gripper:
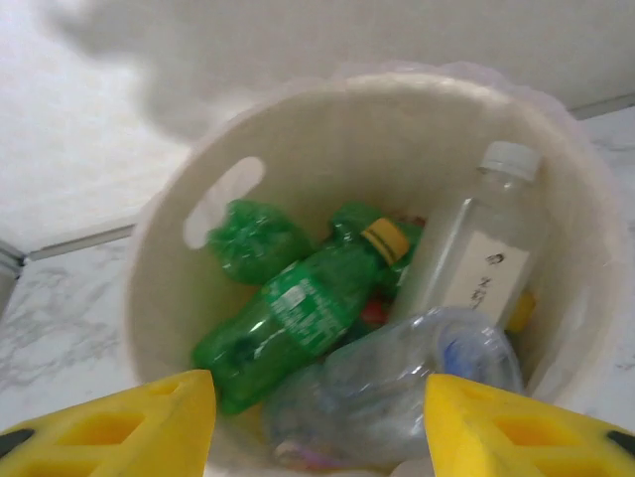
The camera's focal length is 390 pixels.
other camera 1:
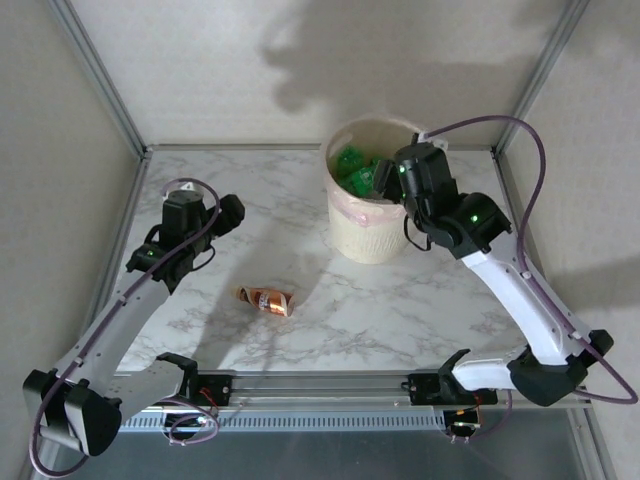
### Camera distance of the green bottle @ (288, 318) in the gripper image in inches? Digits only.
9.3

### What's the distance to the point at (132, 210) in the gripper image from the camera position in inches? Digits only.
28.3

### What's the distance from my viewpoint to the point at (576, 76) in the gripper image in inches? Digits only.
21.4

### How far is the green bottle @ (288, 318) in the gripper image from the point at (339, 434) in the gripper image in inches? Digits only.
3.1

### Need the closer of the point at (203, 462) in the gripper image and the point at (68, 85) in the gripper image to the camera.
point at (203, 462) in the gripper image

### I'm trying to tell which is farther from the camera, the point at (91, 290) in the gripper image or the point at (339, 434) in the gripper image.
point at (91, 290) in the gripper image

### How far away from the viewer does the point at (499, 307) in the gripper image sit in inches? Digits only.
8.3

